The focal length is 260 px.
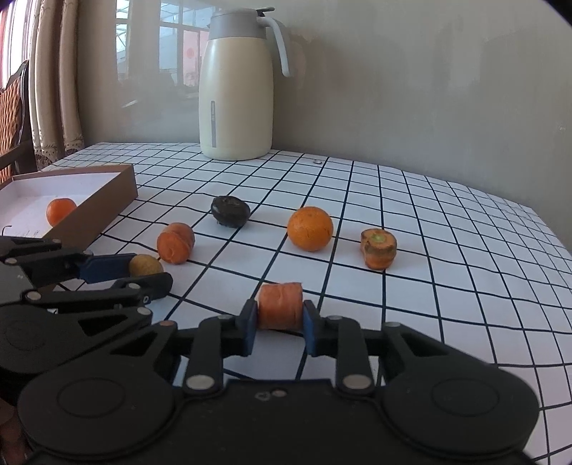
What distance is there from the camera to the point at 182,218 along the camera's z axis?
27.5cm

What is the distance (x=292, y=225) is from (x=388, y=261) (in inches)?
3.41

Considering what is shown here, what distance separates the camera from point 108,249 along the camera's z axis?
22.3 cm

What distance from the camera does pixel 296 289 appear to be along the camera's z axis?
0.143 meters

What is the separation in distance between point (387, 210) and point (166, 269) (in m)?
0.255

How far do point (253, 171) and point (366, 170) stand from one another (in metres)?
0.192

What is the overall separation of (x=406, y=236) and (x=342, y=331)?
0.212 meters

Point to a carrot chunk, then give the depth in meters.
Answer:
(279,304), 0.137 meters

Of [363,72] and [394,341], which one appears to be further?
[363,72]

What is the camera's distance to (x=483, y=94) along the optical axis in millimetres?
324

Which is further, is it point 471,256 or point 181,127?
point 181,127

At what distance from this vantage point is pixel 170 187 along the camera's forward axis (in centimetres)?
34.2

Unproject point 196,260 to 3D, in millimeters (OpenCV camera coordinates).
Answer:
(-70, 14, 219)

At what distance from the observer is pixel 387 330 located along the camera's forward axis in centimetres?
8.5

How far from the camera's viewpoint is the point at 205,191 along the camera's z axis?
1.084ft

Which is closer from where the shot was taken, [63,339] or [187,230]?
[63,339]

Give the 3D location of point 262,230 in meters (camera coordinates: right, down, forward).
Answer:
(-0.016, -0.013, 0.260)

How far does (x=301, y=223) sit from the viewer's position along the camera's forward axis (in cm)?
22.1
